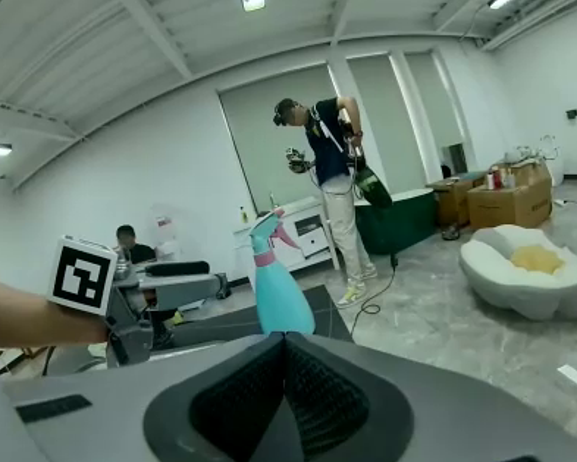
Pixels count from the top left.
1. Give me the depth of the point at (291, 79). Answer in a sentence.
The camera is separated from the point at (291, 79) by 8.6 ft.
2. Where in the image do you see a bottle, and how far from the camera (in feet)? If it isn't there, say 'missing'.
(282, 286), 1.1 ft
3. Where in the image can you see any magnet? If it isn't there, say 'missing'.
missing
